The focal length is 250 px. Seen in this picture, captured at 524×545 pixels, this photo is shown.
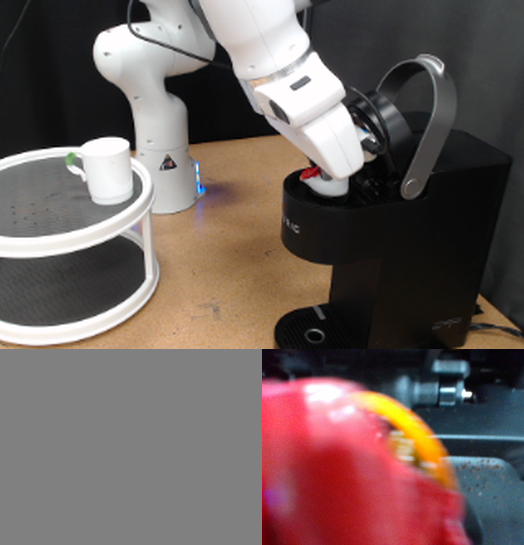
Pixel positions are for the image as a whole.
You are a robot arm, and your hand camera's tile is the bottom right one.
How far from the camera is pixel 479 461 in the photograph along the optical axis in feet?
0.247

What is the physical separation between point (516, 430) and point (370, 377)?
1.68 inches

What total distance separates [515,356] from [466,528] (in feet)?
0.174

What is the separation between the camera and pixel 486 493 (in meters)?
0.070

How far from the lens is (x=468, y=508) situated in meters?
0.068

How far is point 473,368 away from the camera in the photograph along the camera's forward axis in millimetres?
88

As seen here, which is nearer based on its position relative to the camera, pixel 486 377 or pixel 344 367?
pixel 344 367

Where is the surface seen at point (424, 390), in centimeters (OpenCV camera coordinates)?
(0.8, -1.7, 7.4)

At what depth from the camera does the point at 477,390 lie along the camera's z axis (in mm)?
78

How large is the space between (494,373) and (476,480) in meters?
0.040

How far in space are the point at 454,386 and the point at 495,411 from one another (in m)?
0.014

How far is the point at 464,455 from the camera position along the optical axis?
0.248ft

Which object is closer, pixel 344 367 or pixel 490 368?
pixel 344 367

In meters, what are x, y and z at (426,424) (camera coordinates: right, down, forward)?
(0.008, -0.006, 0.071)

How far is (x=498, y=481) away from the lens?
72 millimetres

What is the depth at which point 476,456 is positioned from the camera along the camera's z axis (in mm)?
76

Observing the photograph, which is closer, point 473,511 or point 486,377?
point 473,511
